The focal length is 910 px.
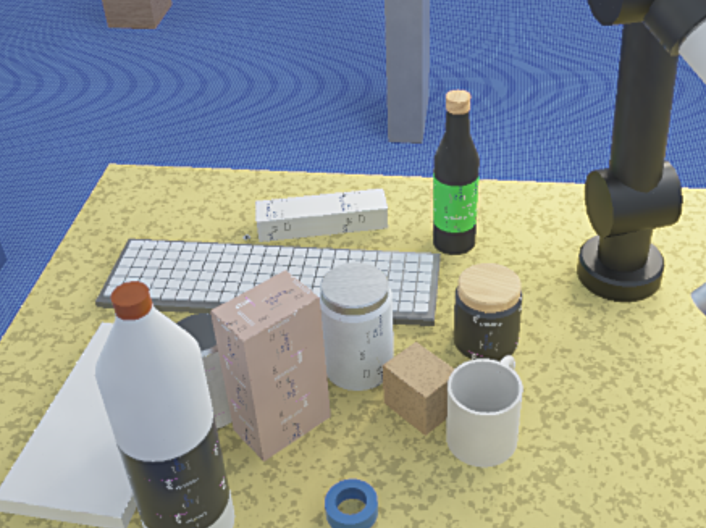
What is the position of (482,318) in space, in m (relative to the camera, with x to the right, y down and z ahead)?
(0.147, 0.062, 1.031)

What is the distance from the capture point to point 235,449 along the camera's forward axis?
1005 millimetres

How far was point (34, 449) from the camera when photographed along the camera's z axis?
99.0 centimetres

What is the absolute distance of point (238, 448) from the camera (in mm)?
1006

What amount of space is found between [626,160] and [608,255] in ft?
0.474

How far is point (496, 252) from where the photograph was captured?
1.237 meters

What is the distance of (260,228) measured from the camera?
126.3 centimetres

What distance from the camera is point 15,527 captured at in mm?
946

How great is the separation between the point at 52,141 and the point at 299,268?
1858mm

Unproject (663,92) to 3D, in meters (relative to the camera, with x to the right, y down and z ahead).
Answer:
(0.346, -0.191, 0.992)

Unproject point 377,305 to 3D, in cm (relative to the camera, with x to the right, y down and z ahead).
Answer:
(2.7, 4.5, 98.3)

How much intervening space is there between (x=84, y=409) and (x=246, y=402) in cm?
20.5

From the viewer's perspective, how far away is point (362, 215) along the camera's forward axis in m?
1.268

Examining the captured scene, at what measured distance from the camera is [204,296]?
1.172 metres

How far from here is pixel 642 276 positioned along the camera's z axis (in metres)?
1.133
